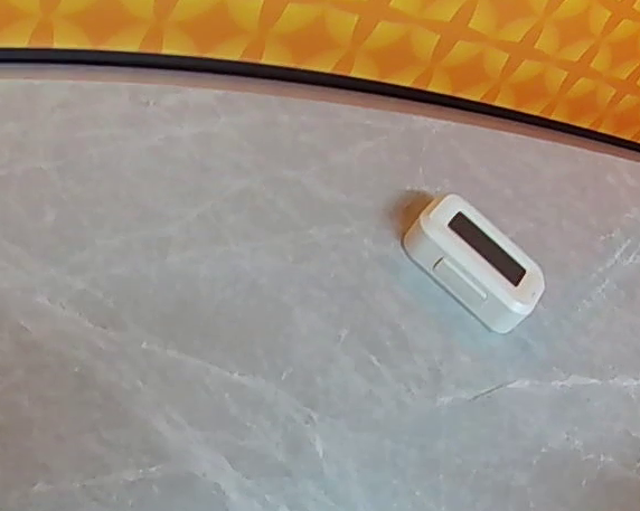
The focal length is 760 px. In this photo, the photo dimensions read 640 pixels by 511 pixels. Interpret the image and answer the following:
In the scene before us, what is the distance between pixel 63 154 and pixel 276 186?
128 mm

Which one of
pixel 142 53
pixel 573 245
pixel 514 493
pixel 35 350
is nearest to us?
pixel 35 350

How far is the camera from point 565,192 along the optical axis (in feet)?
1.98

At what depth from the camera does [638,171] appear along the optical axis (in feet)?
2.32

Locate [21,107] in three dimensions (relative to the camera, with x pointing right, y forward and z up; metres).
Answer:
(-0.172, 0.413, 0.092)

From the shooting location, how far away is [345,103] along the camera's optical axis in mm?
548

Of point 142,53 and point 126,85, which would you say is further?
point 142,53

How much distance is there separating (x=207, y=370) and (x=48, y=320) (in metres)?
0.08

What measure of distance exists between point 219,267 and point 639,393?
0.30m

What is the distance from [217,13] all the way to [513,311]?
274 millimetres

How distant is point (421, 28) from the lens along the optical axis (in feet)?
1.84

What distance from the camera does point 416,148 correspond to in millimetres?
545

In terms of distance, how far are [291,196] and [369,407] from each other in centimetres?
14.2

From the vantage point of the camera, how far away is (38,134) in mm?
405

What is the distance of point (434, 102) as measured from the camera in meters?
0.64

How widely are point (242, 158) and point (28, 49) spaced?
0.533ft

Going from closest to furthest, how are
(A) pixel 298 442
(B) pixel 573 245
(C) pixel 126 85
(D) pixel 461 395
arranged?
(A) pixel 298 442, (D) pixel 461 395, (C) pixel 126 85, (B) pixel 573 245

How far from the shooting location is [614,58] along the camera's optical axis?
65.1cm

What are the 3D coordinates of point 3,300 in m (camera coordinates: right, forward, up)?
(-0.146, 0.329, -0.018)

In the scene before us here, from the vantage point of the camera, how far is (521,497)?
386mm

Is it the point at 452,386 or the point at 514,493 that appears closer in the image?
the point at 514,493

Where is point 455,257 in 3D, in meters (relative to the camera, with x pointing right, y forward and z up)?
(0.081, 0.446, 0.000)

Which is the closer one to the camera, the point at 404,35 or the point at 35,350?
the point at 35,350
